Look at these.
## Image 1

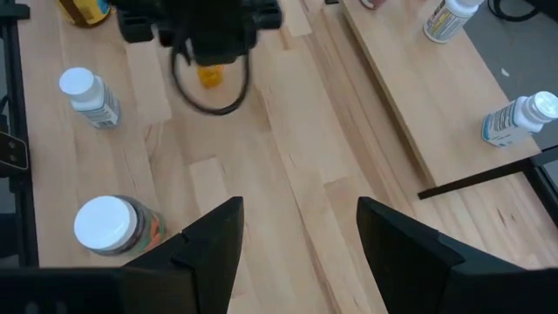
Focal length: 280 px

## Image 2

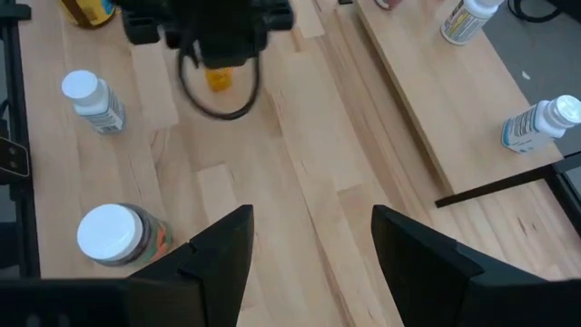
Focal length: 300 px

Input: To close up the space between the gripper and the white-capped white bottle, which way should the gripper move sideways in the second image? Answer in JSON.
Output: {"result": "right"}
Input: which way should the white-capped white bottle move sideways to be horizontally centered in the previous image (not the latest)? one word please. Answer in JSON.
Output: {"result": "left"}
